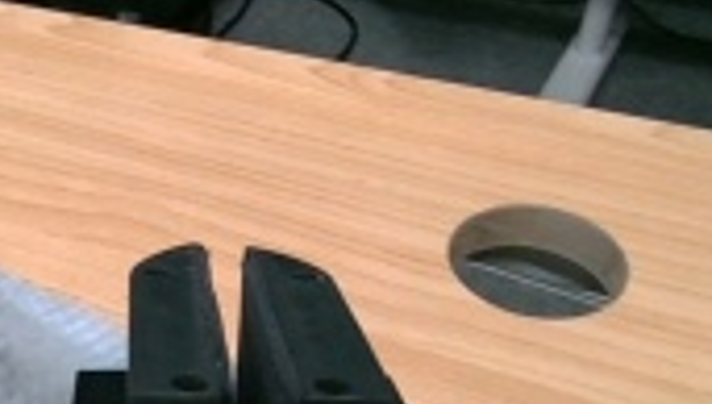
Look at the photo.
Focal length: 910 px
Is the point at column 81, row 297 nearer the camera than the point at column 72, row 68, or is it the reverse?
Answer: the point at column 81, row 297
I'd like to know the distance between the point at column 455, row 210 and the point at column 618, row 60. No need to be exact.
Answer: approx. 1.38 metres
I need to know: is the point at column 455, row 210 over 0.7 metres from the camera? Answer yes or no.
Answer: no
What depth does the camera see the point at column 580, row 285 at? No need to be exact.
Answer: approx. 0.28 metres
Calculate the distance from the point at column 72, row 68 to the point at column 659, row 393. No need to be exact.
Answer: approx. 0.24 metres
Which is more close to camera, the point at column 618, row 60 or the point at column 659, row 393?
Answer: the point at column 659, row 393
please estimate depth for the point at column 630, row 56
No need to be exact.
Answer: approx. 1.62 metres
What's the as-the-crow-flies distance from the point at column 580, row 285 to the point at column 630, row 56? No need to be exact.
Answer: approx. 1.41 metres
